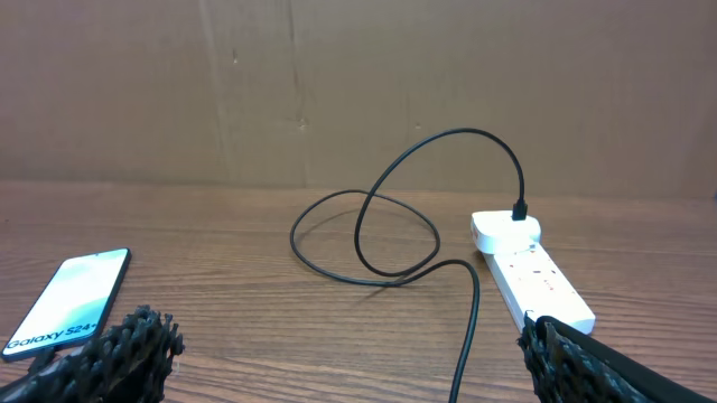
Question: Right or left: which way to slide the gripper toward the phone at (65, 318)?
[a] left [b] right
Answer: [a] left

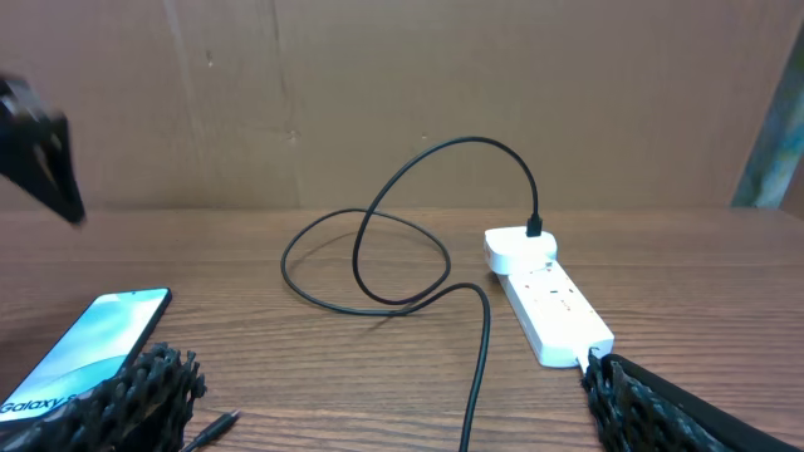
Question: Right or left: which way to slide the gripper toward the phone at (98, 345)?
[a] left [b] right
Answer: [a] left

